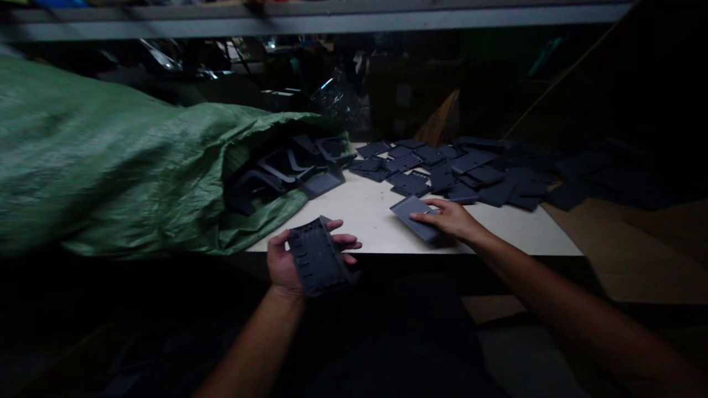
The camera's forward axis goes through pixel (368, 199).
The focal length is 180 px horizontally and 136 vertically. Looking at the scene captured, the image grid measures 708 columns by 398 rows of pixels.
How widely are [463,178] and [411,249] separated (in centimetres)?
30.5

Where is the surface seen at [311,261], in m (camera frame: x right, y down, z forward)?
(-0.087, 0.126, 0.268)

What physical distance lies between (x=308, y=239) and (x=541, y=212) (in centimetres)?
58.1

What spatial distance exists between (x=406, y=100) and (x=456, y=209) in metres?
0.56

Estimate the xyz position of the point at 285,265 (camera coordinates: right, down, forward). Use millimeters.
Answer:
(-122, 130, 260)

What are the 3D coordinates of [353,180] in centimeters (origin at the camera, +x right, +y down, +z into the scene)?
(-4.7, -8.5, 57.6)

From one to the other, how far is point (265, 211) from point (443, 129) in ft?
2.15

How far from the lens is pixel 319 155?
1.967 ft

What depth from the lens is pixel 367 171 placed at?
23.61 inches

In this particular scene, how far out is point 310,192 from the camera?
522 mm

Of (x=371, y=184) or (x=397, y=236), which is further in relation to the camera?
(x=371, y=184)

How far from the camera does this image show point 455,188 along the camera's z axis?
1.628ft

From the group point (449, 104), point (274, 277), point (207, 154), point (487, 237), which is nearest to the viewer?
point (274, 277)

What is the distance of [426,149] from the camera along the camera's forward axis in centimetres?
63.0

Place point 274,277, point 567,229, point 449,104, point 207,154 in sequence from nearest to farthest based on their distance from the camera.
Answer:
point 274,277 < point 207,154 < point 567,229 < point 449,104

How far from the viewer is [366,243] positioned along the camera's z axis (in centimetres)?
41.4

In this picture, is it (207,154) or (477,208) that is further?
(477,208)

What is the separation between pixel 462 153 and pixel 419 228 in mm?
399

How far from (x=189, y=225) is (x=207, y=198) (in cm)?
7.2

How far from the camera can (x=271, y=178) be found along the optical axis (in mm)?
494

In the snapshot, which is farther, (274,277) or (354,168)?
(354,168)

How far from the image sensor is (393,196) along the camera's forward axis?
0.52m

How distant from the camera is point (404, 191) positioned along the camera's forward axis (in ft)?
1.74
